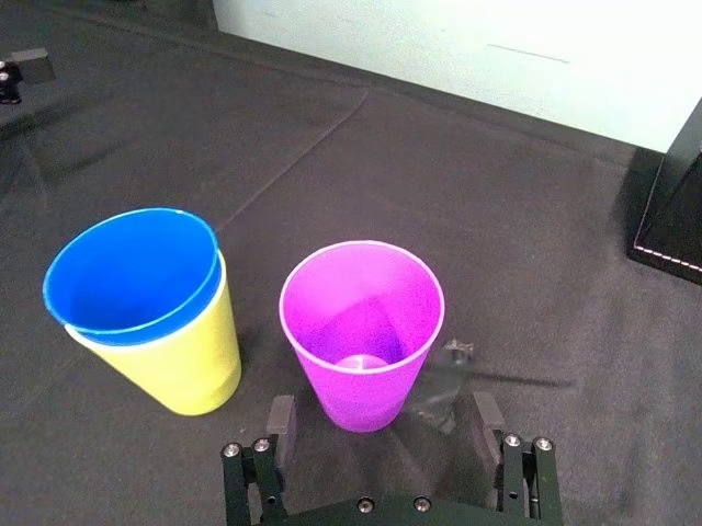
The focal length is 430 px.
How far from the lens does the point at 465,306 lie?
26.9cm

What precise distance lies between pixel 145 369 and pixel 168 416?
0.068 meters

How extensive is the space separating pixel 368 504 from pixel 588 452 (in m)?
0.145

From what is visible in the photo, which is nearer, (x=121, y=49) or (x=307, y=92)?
(x=307, y=92)

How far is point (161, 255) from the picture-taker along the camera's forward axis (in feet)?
0.649

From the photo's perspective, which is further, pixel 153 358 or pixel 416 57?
pixel 416 57

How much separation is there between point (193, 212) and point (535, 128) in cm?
31.3

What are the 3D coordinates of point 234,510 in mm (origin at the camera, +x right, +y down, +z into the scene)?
(-38, 75, 133)

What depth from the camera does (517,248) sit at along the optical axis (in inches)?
11.88

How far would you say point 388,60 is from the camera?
2.479 feet

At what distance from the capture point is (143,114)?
0.420 metres

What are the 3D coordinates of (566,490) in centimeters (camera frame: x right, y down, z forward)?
(9.8, 10.3, 19.9)

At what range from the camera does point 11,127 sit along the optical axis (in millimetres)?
404

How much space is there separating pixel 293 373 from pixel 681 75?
633 mm

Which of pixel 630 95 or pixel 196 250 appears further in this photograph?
pixel 630 95

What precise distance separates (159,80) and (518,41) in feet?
1.629

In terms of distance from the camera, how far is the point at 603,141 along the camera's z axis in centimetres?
38.8

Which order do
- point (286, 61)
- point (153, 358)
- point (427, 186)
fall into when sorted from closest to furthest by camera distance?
point (153, 358) < point (427, 186) < point (286, 61)

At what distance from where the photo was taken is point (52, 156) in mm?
374

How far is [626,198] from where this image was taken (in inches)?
13.24

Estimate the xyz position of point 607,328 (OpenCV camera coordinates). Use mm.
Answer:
(152, 35, 258)

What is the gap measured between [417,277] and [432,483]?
9.9cm

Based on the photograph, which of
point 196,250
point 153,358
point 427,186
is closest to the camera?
point 153,358
